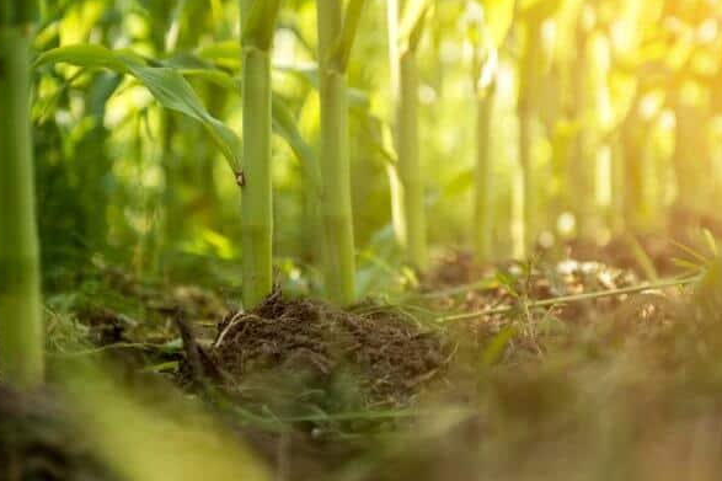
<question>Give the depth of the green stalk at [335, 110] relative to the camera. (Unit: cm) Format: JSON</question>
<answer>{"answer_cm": 128}</answer>
